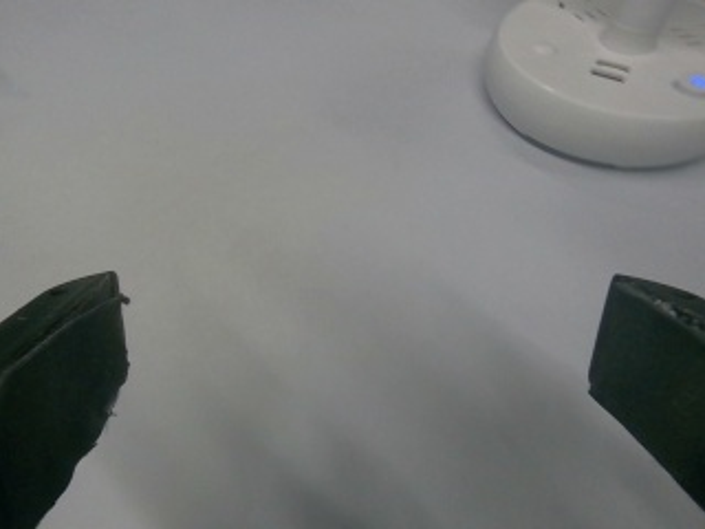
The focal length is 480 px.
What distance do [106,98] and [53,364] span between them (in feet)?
0.782

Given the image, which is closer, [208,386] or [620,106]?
[208,386]

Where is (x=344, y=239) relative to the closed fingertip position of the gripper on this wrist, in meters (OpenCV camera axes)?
(-0.002, -0.017, 0.084)

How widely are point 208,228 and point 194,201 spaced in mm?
18

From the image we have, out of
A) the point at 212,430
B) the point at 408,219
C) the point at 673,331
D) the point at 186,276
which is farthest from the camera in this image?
the point at 408,219

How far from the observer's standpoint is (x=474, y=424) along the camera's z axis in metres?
0.153

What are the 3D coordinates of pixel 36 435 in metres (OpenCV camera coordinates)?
(-0.042, 0.023, 0.059)

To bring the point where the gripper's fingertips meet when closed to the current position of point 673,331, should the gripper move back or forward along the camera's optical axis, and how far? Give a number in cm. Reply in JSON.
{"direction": "back", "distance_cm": 3.8}

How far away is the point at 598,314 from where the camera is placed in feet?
0.585

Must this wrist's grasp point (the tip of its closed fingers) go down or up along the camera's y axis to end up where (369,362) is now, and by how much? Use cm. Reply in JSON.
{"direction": "down", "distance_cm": 2.7}

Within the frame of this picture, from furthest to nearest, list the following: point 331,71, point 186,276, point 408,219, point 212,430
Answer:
1. point 331,71
2. point 408,219
3. point 186,276
4. point 212,430

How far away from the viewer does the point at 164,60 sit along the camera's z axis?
0.276 metres

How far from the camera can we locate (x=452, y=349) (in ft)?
0.553

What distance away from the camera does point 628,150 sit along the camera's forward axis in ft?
0.688

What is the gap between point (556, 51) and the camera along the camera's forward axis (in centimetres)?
22.9

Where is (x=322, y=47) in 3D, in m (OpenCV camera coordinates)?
(-0.018, -0.130, 0.285)

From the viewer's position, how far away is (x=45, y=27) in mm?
299

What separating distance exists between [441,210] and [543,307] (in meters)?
0.057

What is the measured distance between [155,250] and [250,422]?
0.085 metres

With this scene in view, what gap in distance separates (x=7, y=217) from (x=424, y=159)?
0.191 meters

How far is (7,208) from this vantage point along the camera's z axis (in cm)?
20.3

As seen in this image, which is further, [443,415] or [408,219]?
[408,219]

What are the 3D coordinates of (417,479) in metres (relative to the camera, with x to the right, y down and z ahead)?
(0.019, 0.063, 0.143)

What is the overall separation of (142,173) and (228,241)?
0.063 m

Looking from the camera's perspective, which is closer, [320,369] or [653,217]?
[320,369]

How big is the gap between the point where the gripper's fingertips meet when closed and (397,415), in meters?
0.061

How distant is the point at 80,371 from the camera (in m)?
0.068
